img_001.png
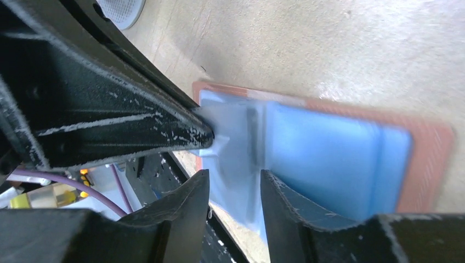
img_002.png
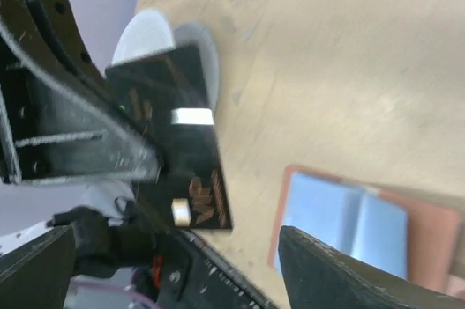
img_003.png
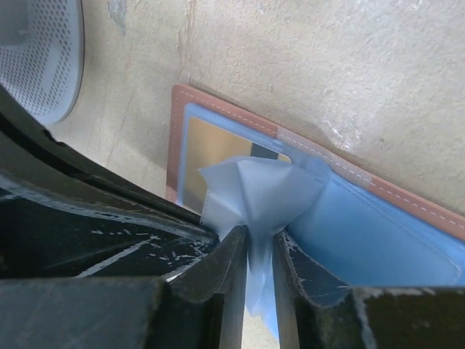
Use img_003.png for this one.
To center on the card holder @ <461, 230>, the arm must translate right.
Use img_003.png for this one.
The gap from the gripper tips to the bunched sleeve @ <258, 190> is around 2.8 centimeters.
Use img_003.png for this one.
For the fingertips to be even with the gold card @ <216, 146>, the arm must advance 3.8 centimeters.
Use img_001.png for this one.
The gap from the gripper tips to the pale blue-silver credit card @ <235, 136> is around 2.6 centimeters.
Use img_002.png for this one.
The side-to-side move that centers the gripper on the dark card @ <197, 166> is 0.9 centimeters right.
